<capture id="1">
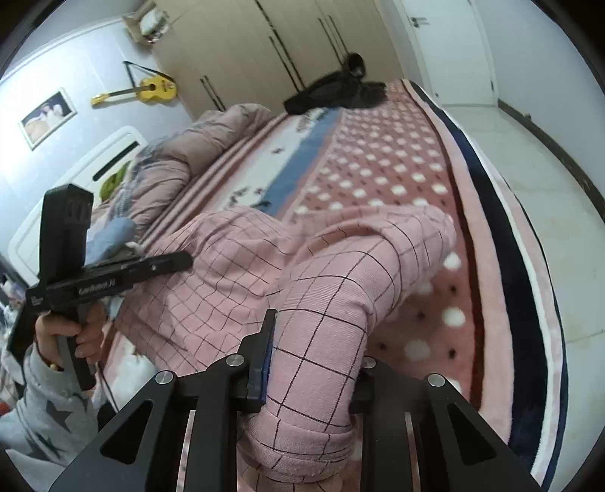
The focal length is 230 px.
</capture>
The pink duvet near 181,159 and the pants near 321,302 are 41.9 in apart.
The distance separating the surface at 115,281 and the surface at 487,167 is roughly 19.9 in.
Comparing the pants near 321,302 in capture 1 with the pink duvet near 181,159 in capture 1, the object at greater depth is the pink duvet.
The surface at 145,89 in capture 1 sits 55.7 in from the camera.
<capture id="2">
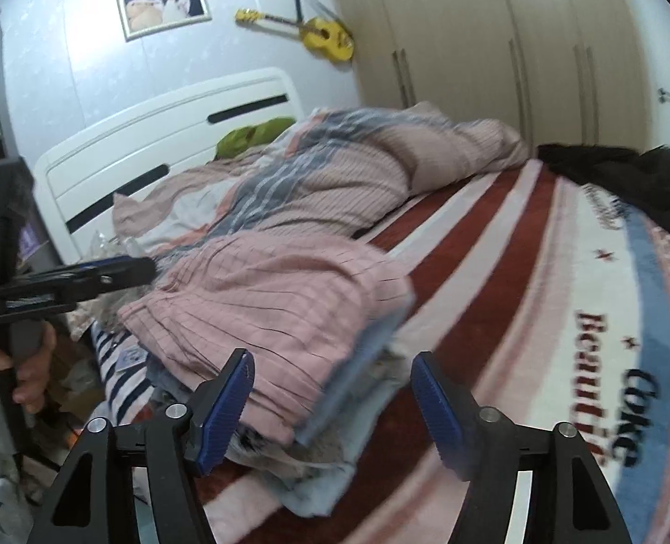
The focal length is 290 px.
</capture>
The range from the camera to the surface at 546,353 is 11.2 in.
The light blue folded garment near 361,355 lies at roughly 8.4 in from the camera.
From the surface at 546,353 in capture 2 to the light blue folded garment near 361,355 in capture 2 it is 10.2 in.
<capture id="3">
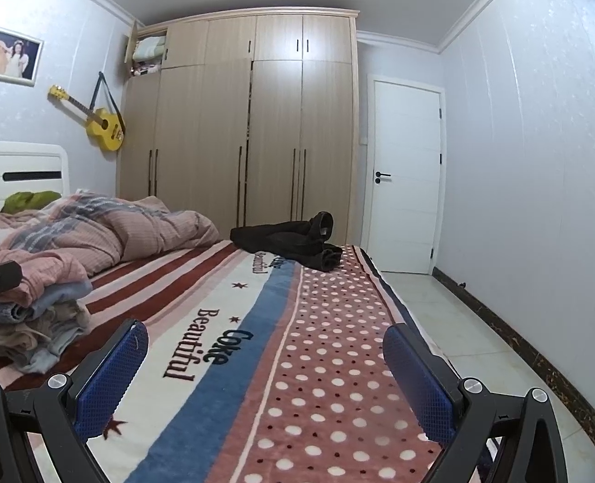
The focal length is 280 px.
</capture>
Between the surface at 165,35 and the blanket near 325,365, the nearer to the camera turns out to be the blanket near 325,365.
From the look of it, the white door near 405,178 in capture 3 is 106.3 in from the camera.
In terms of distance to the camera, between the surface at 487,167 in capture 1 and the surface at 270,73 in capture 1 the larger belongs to the surface at 270,73 in capture 1.
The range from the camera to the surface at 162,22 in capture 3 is 74.7 in.
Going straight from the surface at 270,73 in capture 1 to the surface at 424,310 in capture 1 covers 83.0 in.
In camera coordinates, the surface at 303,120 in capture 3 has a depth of 82.1 in.
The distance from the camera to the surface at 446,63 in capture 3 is 89.8 in.
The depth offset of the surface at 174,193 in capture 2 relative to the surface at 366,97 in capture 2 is -48.1 in.
